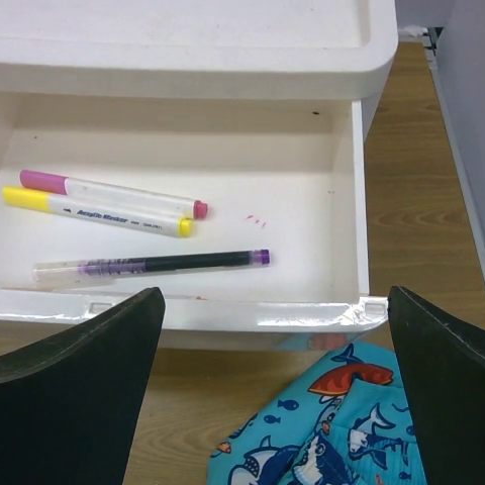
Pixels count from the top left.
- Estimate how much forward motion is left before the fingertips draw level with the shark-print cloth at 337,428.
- 1.9 centimetres
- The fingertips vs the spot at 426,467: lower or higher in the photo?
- higher
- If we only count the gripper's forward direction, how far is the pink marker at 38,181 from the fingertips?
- 11.5 centimetres
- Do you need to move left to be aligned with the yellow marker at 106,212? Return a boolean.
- true
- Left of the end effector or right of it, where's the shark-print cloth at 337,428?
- right
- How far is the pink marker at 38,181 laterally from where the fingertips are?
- left 15.6 centimetres
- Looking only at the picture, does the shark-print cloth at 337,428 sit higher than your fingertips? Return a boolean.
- false
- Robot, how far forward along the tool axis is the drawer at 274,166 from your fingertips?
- 14.2 centimetres
